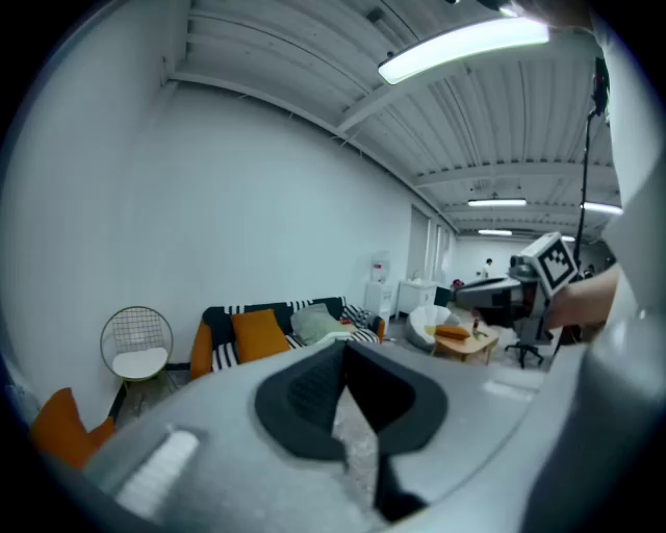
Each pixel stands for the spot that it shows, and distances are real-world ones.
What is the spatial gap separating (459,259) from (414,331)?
226.72 inches

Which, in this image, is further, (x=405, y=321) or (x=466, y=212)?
(x=466, y=212)

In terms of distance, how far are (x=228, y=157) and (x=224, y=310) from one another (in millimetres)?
1414

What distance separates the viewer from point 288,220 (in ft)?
5.165

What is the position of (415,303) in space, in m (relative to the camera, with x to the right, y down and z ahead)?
(1.517, 0.749, 2.869)

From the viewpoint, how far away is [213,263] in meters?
1.170

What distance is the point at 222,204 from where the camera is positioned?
1.157m

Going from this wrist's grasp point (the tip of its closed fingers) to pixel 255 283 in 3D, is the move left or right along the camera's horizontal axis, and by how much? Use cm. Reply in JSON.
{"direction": "left", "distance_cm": 82.1}

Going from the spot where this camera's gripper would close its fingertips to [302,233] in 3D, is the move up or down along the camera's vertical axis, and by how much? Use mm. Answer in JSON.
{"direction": "up", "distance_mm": 406}

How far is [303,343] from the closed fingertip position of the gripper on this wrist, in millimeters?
1427

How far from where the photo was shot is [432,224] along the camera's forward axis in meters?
4.194

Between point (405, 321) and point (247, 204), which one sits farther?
point (405, 321)

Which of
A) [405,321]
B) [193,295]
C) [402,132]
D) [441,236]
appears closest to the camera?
[193,295]

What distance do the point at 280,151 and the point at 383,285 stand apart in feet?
6.957

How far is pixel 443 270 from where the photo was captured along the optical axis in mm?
5210

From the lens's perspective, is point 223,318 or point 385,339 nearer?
point 223,318

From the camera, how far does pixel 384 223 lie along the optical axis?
259.4 cm

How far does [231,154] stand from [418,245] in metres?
3.960

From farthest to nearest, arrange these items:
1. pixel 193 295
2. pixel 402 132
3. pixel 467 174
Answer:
pixel 467 174, pixel 402 132, pixel 193 295

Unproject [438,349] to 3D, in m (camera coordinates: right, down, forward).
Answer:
(1.099, 0.924, 1.439)

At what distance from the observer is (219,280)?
1.209 metres

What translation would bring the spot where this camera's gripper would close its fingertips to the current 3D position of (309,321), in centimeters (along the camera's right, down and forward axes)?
(-29.0, 49.0, 135.8)

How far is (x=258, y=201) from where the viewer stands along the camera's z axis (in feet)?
4.457

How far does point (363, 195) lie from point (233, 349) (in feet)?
8.006

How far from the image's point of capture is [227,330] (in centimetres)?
116.7

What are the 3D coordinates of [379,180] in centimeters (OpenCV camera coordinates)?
(68.8, -143.9, 242.6)

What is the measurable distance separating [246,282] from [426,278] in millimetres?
4389
